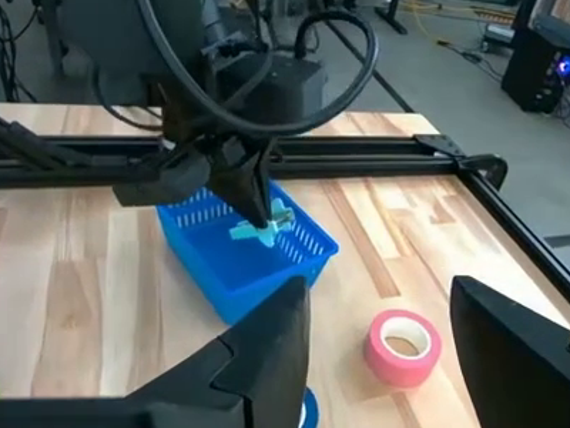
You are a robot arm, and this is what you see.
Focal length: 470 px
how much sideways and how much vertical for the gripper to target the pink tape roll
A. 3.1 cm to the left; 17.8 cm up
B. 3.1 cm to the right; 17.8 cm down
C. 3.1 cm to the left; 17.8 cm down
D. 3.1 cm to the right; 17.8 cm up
B

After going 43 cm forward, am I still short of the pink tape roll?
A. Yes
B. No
B

